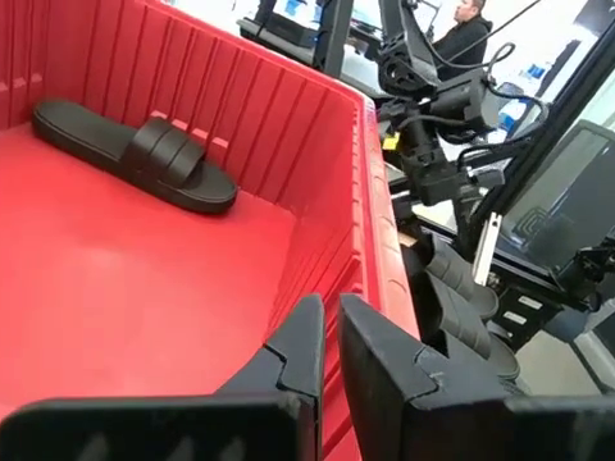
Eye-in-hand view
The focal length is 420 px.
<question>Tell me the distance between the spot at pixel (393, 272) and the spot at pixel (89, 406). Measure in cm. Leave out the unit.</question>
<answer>16.3</answer>
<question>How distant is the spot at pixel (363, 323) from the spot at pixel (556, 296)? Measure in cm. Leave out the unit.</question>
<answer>83.9</answer>
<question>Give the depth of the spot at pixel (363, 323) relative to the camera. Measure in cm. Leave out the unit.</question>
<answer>8.5</answer>
